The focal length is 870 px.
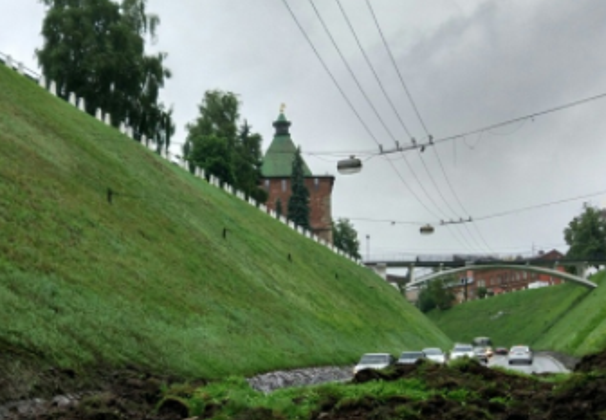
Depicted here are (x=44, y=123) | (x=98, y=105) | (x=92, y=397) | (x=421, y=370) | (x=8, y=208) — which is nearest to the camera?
(x=92, y=397)

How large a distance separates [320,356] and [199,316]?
37.1 ft

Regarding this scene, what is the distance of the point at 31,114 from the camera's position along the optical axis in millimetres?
44310

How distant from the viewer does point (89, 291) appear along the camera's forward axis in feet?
91.7

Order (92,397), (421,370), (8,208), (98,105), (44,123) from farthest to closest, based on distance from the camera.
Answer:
(98,105) > (44,123) > (8,208) > (421,370) > (92,397)

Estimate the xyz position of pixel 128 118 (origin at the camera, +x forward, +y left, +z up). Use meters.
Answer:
(75.37, 15.16, 7.97)

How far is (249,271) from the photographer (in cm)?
5047

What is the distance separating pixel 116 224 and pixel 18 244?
1138cm

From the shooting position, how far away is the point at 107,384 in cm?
2209

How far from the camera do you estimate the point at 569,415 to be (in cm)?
1602

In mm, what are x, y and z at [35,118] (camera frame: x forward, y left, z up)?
(44153, 13725, 4700)

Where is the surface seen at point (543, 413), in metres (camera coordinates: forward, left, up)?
(16.36, -4.51, -3.84)

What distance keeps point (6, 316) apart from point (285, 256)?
144 feet

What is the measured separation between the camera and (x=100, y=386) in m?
21.7

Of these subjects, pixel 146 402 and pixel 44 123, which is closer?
pixel 146 402

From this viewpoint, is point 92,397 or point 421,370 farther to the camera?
point 421,370

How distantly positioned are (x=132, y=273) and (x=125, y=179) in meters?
14.4

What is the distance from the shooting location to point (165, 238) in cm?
4236

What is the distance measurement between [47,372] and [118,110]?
56560 millimetres

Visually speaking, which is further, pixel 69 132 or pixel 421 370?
pixel 69 132

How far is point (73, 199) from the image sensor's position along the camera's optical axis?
35683 mm

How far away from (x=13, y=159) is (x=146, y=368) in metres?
12.8

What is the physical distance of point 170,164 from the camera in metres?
65.8
